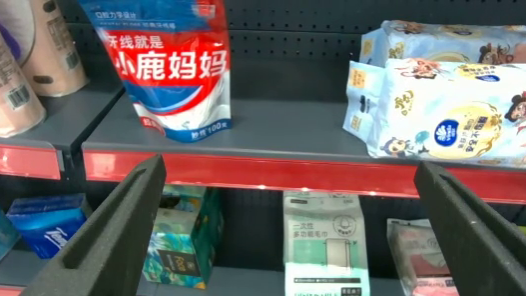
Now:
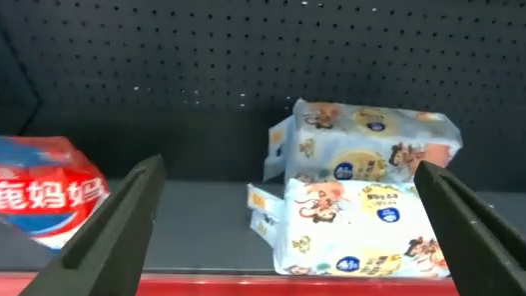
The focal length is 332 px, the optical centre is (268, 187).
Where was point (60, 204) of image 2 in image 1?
[191, 75]
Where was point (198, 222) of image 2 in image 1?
[294, 123]
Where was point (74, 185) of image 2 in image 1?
[205, 54]
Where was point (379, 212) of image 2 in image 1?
[478, 77]
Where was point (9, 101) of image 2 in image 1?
hidden
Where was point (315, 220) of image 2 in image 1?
[417, 77]
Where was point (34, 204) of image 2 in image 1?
[171, 75]
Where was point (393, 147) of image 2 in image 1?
[482, 48]
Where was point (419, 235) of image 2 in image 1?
[523, 90]
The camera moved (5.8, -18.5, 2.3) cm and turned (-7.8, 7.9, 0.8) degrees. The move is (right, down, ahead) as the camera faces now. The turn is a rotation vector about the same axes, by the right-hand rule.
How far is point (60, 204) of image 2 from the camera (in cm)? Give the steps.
In image 1: (191, 75)
Lens distortion: small
Corrected for the turn = (191, 75) rotated by (7.8, -7.9, -0.8) degrees = (132, 17)
Disparity in y = 17 - 204 = -187 px
Pixels from centre = 17 - 187 = -170 px
Depth = (focal length × move down - pixels from centre × move ahead) / disparity = (332 × (-18.5) - (-170) × 2.3) / (-187) = (-6142 - (-391)) / (-187) = -5751 / (-187) = 30.8 cm
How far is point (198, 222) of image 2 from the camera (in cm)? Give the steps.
In image 1: (294, 123)
Lens distortion: small
Corrected for the turn = (294, 123) rotated by (7.8, -7.9, -0.8) degrees = (247, 75)
Disparity in y = 75 - 222 = -147 px
Pixels from centre = 75 - 187 = -112 px
Depth = (focal length × move down - pixels from centre × move ahead) / disparity = (332 × (-18.5) - (-112) × 2.3) / (-147) = (-6142 - (-257.6)) / (-147) = -5884.4 / (-147) = 40.0 cm
